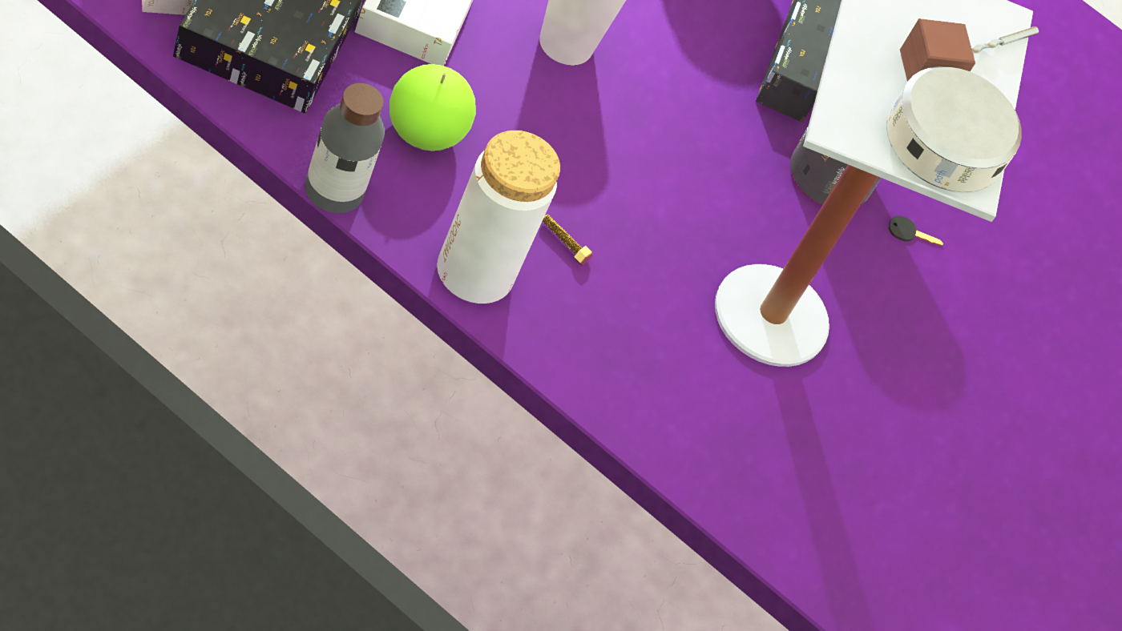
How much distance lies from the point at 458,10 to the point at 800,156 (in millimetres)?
307

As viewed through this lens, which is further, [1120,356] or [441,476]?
[441,476]

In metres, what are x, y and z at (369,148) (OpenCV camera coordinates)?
(-0.142, -0.124, 1.643)

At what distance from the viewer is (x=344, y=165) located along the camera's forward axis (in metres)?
1.65

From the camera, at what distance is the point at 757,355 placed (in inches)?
68.00

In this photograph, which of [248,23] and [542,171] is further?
[248,23]

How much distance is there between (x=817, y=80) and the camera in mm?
1865

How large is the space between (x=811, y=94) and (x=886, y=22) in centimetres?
32.7

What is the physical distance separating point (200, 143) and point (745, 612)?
836 mm

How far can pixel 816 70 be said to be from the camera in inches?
73.66

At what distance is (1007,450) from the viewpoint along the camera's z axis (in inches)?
68.99

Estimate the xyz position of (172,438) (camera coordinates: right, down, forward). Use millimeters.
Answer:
(-243, 77, 1382)

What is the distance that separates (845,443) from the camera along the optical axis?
1.71 meters

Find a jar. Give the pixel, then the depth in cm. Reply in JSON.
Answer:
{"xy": [498, 216], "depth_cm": 159.5}

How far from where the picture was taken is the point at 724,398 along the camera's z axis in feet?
5.59

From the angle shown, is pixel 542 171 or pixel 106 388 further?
pixel 542 171

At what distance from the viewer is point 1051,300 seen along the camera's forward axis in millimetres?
1855

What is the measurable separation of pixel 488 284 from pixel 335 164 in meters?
0.15
